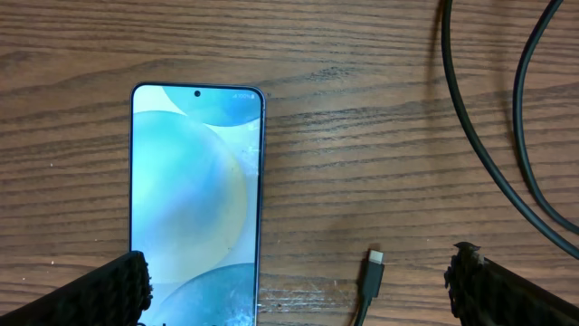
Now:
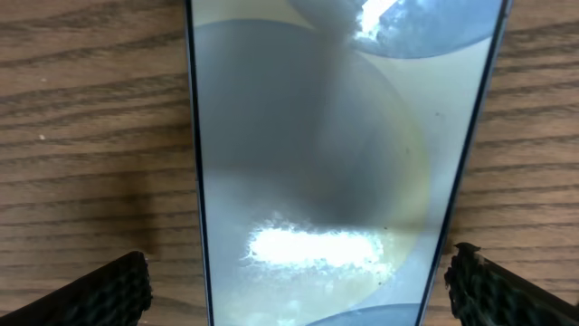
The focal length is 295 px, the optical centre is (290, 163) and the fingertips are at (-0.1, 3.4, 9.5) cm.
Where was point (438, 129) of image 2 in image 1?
[244, 158]
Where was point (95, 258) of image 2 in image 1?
[64, 240]
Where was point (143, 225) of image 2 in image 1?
[97, 217]
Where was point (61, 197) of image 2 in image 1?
[54, 199]
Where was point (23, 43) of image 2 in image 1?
[55, 120]
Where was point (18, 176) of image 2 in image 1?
[33, 186]
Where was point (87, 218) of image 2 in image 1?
[65, 212]
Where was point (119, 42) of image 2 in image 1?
[100, 119]
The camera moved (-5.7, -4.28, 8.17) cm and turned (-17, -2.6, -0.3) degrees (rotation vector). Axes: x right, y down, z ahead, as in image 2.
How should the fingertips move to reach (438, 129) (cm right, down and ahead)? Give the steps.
In image 1: (244, 158)
Lens distortion: small
Corrected for the turn = (244, 158) rotated by (17, 2.6, 0.3) degrees = (256, 67)
Parallax in x = 256 − 438 = -182 px
Pixels from centre = 256 − 290 = -34 px
Depth = (focal length × move right − pixels from centre × move ahead) ÷ parallax = (295 × (-5.7) − (-34) × 8.17) ÷ (-182) = (-1681.5 − (-277.78)) ÷ (-182) = -1403.72 ÷ (-182) = 7.7 cm
Right of the camera = (x − centre x) × depth ÷ focal length = (438 − 290) × 7.7 ÷ 295 = 3.9 cm
Down from the camera = (y − centre y) × depth ÷ focal length = (129 − 163) × 7.7 ÷ 295 = -0.9 cm
From the fingertips = (right, down, depth) − fingertips = (3.9, -0.9, 7.7) − (-0.1, 3.4, 9.5) = (4.0, -4.3, -1.8) cm
Between the fingers? no
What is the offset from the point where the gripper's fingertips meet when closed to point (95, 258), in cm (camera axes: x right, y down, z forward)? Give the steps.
In image 1: (64, 240)
Lens distortion: small
Corrected for the turn = (64, 240) rotated by (17, 2.6, 0.3) degrees = (91, 149)
Parallax in y = 149 − 258 = -109 px
Pixels from centre = 149 − 163 = -14 px
Depth = (focal length × move down − pixels from centre × move ahead) ÷ parallax = (295 × (-4.28) − (-14) × 8.17) ÷ (-109) = (-1262.6 − (-114.38)) ÷ (-109) = -1148.22 ÷ (-109) = 10.5 cm
Right of the camera = (x − centre x) × depth ÷ focal length = (95 − 290) × 10.5 ÷ 295 = -6.9 cm
Down from the camera = (y − centre y) × depth ÷ focal length = (258 − 163) × 10.5 ÷ 295 = 3.4 cm
From the fingertips = (right, down, depth) − fingertips = (-6.9, 3.4, 10.5) − (-0.1, 3.4, 9.5) = (-6.8, 0.0, 1.0) cm
Between the fingers? no
